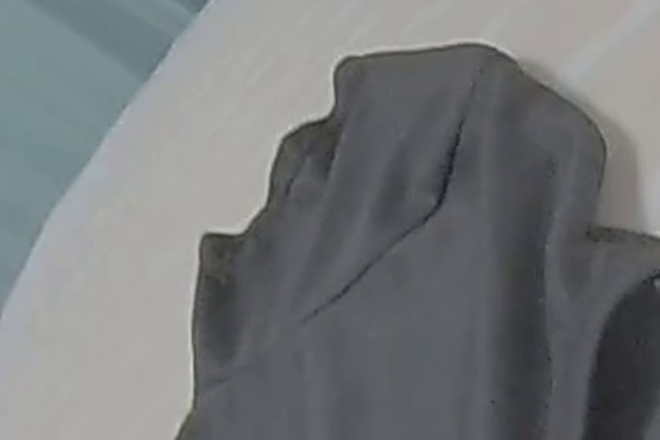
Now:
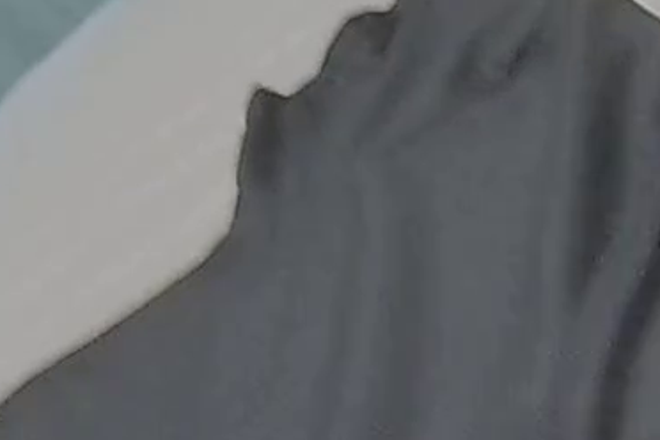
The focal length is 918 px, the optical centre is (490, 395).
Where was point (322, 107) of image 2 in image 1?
[273, 247]
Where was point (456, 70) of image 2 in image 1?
[385, 197]
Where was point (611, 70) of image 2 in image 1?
[528, 193]
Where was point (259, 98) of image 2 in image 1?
[210, 243]
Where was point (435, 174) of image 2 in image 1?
[370, 340]
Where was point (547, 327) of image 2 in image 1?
out of view
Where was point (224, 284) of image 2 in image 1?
out of view
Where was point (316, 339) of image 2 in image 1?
out of view
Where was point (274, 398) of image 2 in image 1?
out of view
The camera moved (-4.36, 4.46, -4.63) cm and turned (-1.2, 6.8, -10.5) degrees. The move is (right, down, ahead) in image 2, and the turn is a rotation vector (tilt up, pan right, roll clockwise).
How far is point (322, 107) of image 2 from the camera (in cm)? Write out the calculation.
Same point in image 1: (273, 247)
Lens distortion: too large to triangulate
Depth by eye ≈ 41.1 cm
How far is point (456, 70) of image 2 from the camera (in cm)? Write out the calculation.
Same point in image 1: (385, 197)
Lens distortion: too large to triangulate
Depth by eye ≈ 33.8 cm
